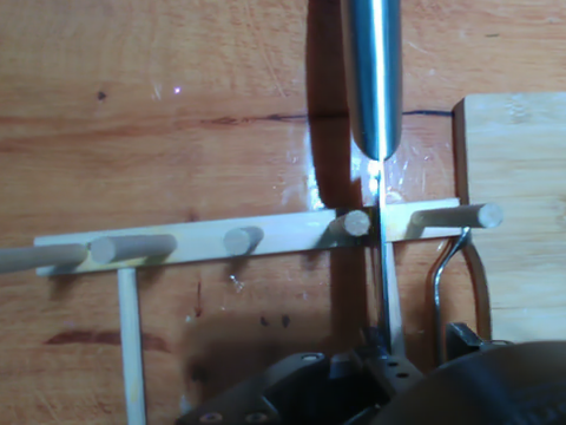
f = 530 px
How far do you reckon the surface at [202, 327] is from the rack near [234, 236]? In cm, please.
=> 11.9 centimeters
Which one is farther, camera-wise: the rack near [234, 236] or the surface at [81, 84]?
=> The surface at [81, 84]
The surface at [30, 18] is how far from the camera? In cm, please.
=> 29.4 centimeters
